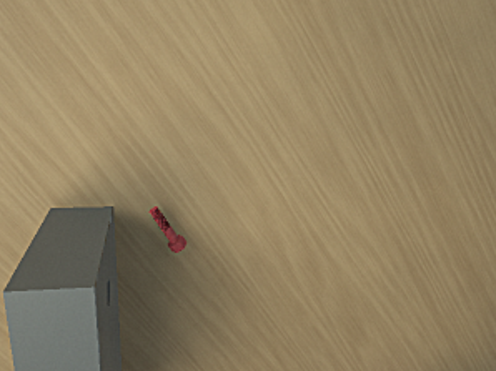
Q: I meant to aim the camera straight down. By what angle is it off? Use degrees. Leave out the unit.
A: 24
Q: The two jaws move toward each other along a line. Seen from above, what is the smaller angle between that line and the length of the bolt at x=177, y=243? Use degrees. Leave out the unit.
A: 61
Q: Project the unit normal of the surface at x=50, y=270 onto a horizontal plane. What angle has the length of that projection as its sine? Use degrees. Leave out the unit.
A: 90
